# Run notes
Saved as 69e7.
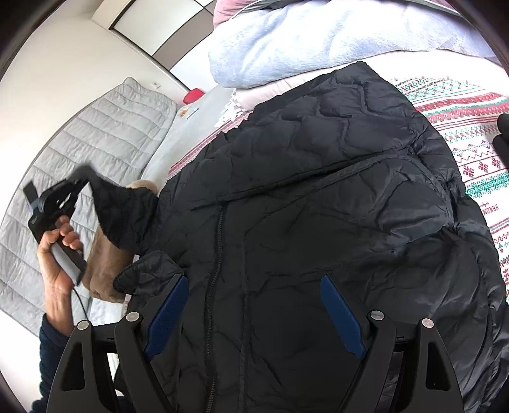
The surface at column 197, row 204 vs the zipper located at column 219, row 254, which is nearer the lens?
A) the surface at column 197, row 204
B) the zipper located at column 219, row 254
B) the zipper located at column 219, row 254
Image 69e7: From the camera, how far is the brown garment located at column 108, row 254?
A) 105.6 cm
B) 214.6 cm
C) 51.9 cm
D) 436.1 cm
C) 51.9 cm
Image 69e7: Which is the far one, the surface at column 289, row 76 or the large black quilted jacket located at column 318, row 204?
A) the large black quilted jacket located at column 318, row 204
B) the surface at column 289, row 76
B) the surface at column 289, row 76
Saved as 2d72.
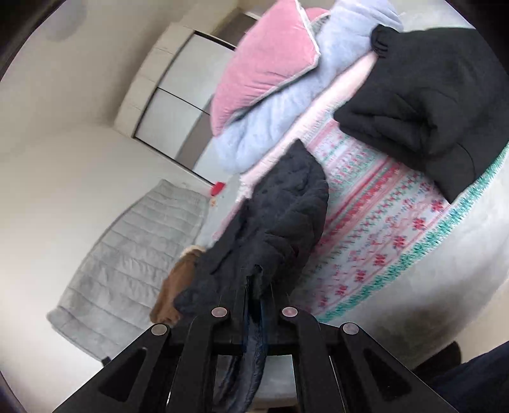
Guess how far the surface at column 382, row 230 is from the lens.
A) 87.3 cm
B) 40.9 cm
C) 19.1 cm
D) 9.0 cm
C) 19.1 cm
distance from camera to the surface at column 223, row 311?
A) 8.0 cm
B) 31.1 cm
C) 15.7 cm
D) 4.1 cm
A) 8.0 cm
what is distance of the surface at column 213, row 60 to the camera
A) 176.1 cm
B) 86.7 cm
A) 176.1 cm
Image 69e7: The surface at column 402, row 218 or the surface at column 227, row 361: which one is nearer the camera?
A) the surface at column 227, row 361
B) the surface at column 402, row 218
B) the surface at column 402, row 218
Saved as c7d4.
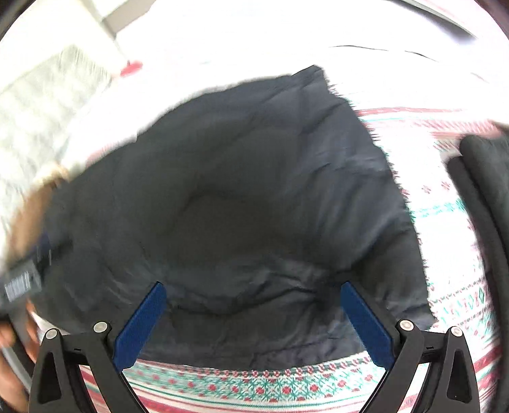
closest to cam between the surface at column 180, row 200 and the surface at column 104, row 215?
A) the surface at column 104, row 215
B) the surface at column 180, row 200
B) the surface at column 180, row 200
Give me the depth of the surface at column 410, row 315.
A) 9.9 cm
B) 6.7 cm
A) 9.9 cm
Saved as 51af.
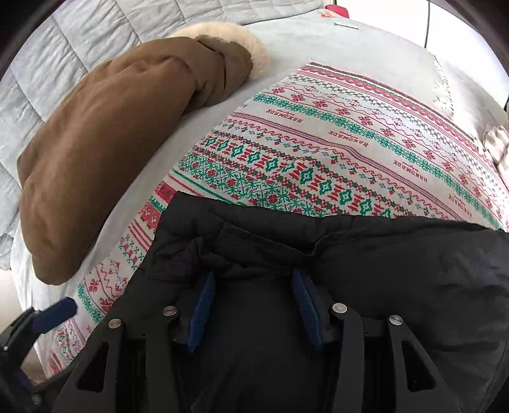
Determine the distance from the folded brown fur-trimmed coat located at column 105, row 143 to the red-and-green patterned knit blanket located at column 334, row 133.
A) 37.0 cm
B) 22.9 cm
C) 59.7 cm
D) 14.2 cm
B) 22.9 cm
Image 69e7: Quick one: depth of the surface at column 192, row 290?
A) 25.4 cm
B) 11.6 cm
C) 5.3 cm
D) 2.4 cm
A) 25.4 cm
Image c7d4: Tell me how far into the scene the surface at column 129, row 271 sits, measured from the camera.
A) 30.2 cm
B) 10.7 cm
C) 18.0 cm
C) 18.0 cm
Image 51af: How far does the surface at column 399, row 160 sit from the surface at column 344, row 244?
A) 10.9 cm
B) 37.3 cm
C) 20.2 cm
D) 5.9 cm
A) 10.9 cm
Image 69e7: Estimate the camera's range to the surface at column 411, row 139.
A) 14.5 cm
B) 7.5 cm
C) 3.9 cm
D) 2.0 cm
A) 14.5 cm
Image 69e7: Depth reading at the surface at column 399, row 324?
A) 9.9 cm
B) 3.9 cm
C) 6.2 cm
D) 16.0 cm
C) 6.2 cm
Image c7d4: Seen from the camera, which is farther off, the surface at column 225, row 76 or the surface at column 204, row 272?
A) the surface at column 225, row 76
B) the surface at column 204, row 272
A) the surface at column 225, row 76
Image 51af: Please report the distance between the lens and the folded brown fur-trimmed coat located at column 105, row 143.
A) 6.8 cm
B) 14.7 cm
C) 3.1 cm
B) 14.7 cm
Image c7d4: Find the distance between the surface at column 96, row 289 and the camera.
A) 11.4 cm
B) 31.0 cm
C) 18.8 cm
C) 18.8 cm
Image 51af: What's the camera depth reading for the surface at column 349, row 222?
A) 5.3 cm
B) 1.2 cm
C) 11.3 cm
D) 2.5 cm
C) 11.3 cm
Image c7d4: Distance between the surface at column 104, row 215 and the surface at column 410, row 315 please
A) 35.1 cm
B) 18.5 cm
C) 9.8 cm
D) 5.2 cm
A) 35.1 cm
